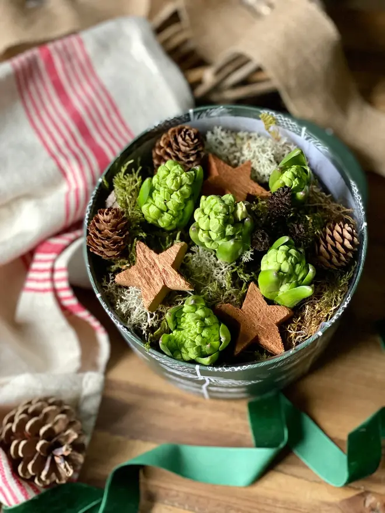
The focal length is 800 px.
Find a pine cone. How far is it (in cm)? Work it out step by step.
Location: (179, 147)
Edges: (152, 153), (203, 141)
Size in the image = sqrt((203 - 152)^2 + (153 - 141)^2) = 52 px
True size ≈ 4.2 cm
Distance from the camera = focal length * true size / size in the image = 800 * 4.2 / 52 = 64.6 cm
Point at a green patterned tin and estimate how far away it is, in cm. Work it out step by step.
Location: (329, 175)
Edges: (215, 397), (278, 112)
Size in the image = sqrt((278 - 215)^2 + (397 - 112)^2) = 292 px
True size ≈ 23.7 cm
Distance from the camera = focal length * true size / size in the image = 800 * 23.7 / 292 = 64.9 cm
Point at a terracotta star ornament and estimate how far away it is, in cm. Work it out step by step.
Location: (155, 274)
Edges: (123, 286), (186, 249)
Size in the image = sqrt((186 - 123)^2 + (286 - 249)^2) = 73 px
True size ≈ 5.5 cm
Distance from the camera = focal length * true size / size in the image = 800 * 5.5 / 73 = 60.3 cm
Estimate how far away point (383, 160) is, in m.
0.782
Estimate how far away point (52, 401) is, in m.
0.707
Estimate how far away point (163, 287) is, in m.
0.607
